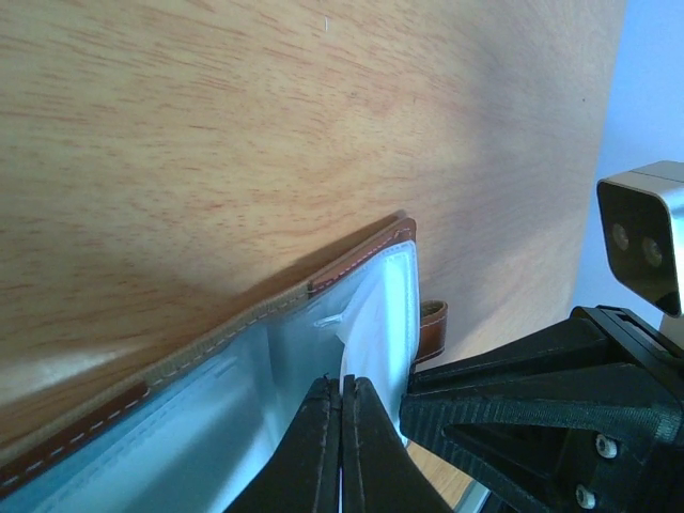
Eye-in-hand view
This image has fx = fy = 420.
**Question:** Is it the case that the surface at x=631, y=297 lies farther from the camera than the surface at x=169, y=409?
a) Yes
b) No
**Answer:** a) Yes

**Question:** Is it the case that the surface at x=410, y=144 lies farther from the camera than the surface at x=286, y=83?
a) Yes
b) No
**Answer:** a) Yes

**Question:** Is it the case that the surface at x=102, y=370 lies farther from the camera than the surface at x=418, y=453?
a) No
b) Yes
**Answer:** a) No

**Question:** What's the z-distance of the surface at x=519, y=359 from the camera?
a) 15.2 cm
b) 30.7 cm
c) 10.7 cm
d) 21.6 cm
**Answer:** a) 15.2 cm

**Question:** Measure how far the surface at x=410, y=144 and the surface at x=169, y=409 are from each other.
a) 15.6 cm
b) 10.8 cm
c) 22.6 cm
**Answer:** b) 10.8 cm

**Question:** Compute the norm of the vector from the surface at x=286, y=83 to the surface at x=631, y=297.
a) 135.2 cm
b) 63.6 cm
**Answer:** b) 63.6 cm

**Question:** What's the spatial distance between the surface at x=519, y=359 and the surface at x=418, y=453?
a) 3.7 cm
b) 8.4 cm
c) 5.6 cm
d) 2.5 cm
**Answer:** b) 8.4 cm

